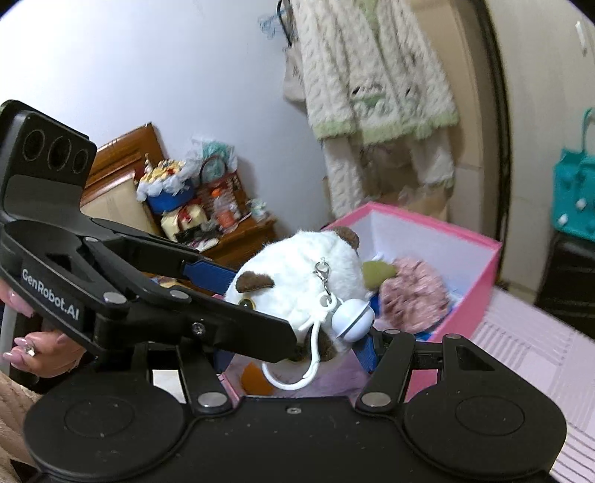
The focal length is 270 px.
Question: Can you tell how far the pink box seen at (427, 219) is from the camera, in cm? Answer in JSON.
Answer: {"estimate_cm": 31.3}

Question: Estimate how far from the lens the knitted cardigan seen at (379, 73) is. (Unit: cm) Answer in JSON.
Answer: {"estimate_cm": 69.9}

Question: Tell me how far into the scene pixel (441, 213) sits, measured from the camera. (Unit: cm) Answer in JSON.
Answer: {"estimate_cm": 101.8}

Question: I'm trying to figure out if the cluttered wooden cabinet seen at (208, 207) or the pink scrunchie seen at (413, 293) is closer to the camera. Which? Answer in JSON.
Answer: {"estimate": "pink scrunchie"}

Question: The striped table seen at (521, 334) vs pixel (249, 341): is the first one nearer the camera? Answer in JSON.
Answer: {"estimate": false}

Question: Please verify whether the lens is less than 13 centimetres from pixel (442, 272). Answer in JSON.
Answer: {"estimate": false}

